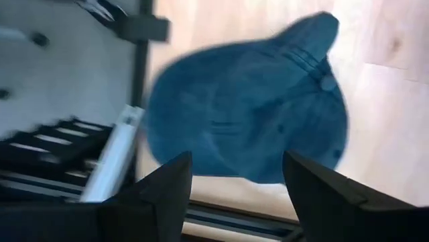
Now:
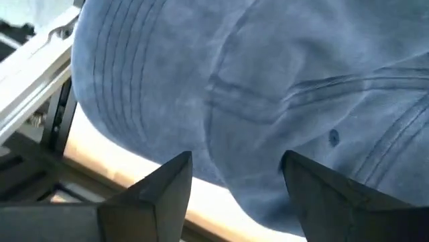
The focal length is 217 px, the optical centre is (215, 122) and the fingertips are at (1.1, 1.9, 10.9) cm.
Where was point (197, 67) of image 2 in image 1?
[202, 118]
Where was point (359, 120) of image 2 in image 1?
[292, 115]
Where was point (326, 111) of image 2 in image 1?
[271, 118]
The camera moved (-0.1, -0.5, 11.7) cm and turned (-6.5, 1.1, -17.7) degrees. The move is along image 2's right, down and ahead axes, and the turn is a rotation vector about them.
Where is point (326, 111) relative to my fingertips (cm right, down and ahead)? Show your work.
Same point in image 1: (271, 118)
Lens distortion: small
Without the rotation = (271, 118) rotated by (6.5, -1.1, 17.7) degrees = (269, 110)
Parallax in x = 269 − 326 = -57 px
Pixels from centre = 269 − 215 = 54 px
Depth = (focal length × move right − pixels from centre × move ahead) / parallax = (217 × (-0.1) − 54 × 11.7) / (-57) = (-21.7 − 631.8) / (-57) = -653.5 / (-57) = 11.5 cm
Right of the camera = (x − centre x) × depth / focal length = (326 − 215) × 11.5 / 217 = 5.9 cm
Down from the camera = (y − centre y) × depth / focal length = (111 − 122) × 11.5 / 217 = -0.6 cm
Offset = (right, down, depth) − fingertips = (5.9, -0.6, 11.5) − (1.1, 1.9, 10.9) = (4.8, -2.5, 0.6) cm
Is that point where the fingertips would close? no
